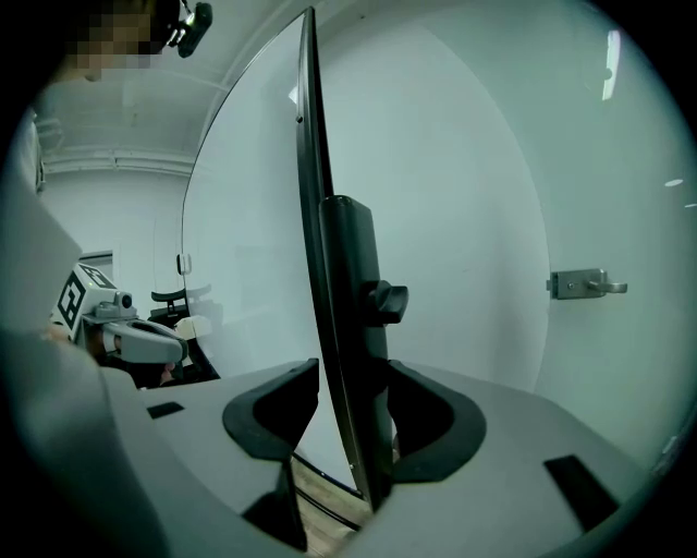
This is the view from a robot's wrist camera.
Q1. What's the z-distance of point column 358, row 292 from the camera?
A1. It's roughly 8.0cm from the lens.

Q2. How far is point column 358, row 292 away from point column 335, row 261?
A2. 1.9cm

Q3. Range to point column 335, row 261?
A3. It's about 7.8cm away.

